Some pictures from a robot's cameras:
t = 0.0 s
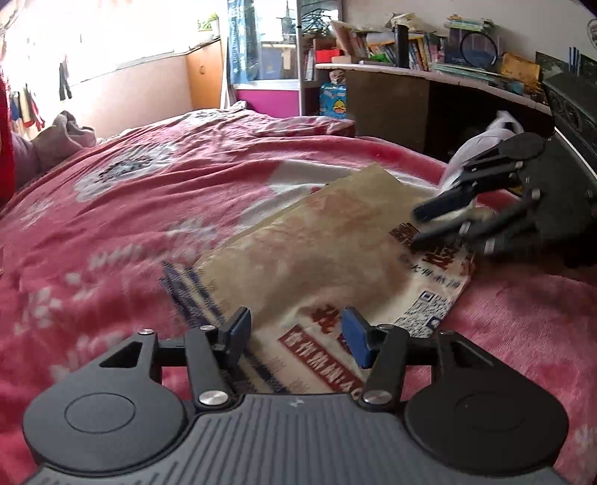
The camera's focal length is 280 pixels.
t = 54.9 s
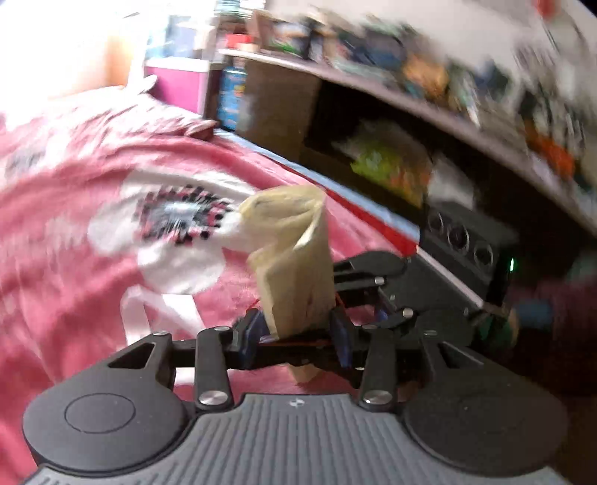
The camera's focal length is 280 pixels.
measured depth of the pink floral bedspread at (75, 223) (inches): 10.4
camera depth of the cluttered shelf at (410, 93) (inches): 36.3
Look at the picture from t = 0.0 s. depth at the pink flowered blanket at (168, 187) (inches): 12.2
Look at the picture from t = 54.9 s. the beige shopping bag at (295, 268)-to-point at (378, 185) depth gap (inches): 31.3
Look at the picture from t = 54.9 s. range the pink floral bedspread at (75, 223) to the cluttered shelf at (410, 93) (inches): 45.1
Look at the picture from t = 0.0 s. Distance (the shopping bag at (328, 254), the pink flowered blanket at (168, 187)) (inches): 8.9
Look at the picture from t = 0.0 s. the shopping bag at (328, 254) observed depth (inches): 7.7
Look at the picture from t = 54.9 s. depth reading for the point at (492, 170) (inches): 27.5
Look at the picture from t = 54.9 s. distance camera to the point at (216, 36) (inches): 50.6
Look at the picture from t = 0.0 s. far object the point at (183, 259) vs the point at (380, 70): point at (380, 70)
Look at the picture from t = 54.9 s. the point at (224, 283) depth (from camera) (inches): 10.4
